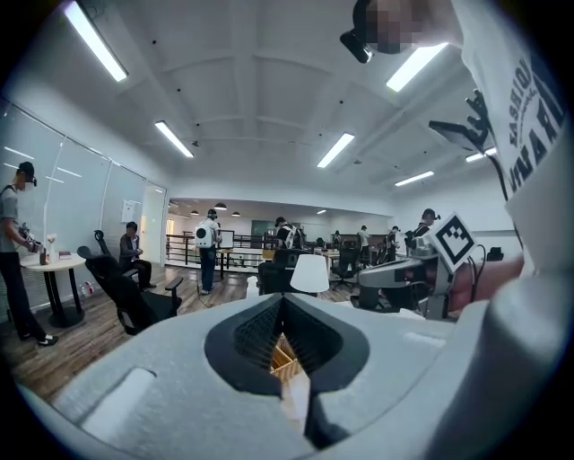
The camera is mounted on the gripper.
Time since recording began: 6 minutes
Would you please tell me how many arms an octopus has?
Eight arms.
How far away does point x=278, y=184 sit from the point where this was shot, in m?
3.86 metres.
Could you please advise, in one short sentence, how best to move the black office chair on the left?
Hold it firmly by the backrest and roll it slowly, keeping clear of people and tables.
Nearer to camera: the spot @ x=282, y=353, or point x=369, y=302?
The spot @ x=282, y=353.
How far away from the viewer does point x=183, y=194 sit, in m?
3.45 metres.
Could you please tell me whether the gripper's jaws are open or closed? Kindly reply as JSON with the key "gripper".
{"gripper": "open"}
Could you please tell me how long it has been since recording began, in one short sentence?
It has been 6 minutes since recording began.
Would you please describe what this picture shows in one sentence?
A wide-angle wrist or hand-held gripper view shows a bright room with a wooden floor, where several people, some wearing caps or head-mounted gear, are standing or sitting among tables and chairs.
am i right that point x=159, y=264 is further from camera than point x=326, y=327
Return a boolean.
True
